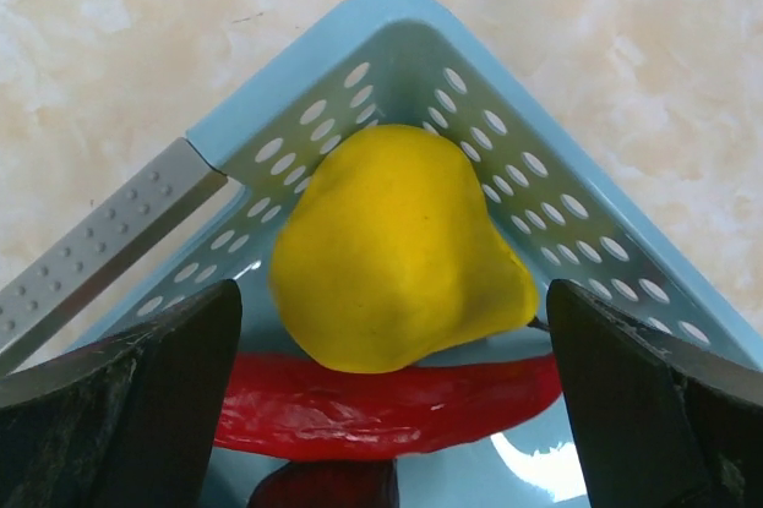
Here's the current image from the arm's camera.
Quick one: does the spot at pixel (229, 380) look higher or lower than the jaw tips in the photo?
lower
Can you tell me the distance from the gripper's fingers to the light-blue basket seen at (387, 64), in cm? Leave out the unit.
6.1
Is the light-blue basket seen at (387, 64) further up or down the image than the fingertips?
up
